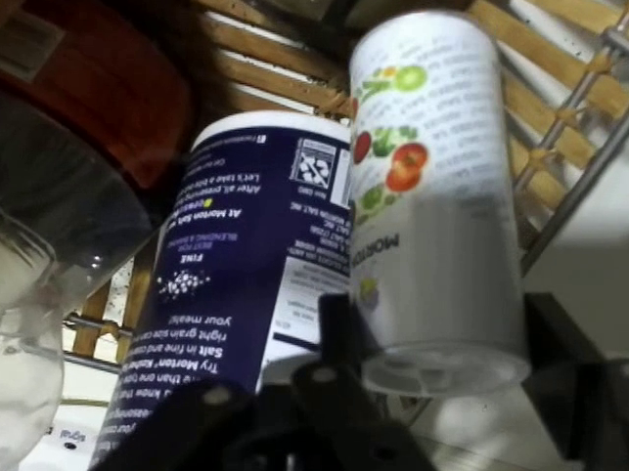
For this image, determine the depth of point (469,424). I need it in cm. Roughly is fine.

44 centimeters

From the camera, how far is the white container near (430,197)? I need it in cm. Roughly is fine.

16 centimeters

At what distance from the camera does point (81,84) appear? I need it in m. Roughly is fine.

0.23 meters

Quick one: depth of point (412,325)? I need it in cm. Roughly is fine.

15 centimeters

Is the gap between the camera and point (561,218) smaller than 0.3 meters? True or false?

true

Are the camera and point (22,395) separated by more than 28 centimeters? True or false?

false

